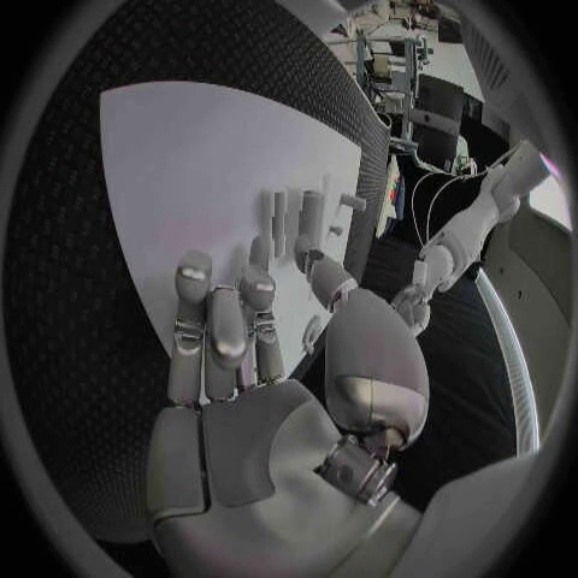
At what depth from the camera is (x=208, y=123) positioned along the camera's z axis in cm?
7.9

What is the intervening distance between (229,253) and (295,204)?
8.9 cm

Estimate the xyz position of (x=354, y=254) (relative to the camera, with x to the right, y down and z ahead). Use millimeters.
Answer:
(227, -88, 493)

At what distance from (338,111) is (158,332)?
30.9 centimetres

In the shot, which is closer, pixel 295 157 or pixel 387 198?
pixel 295 157

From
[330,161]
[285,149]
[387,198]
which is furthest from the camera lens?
[387,198]

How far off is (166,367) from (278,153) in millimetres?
186

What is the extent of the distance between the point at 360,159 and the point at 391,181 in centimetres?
132.6

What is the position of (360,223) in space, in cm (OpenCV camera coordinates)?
(22.5, -15.4, 43.4)

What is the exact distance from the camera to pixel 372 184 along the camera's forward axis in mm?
428

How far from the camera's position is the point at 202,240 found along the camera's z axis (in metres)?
0.107

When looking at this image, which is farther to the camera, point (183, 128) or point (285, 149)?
point (285, 149)

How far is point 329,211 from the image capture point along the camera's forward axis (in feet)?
0.758

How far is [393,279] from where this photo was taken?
1720mm

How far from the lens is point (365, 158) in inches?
12.39

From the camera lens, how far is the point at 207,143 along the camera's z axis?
0.084 meters

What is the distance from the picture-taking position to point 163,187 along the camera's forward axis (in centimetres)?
7.4

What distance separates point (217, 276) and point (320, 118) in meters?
0.193

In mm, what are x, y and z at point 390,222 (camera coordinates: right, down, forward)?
(1277, -638, 1645)

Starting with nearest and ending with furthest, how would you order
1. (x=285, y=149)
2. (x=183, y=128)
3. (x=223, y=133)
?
(x=183, y=128)
(x=223, y=133)
(x=285, y=149)

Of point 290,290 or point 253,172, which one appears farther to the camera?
point 290,290

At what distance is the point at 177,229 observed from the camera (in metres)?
0.090

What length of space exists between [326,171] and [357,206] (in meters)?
0.070
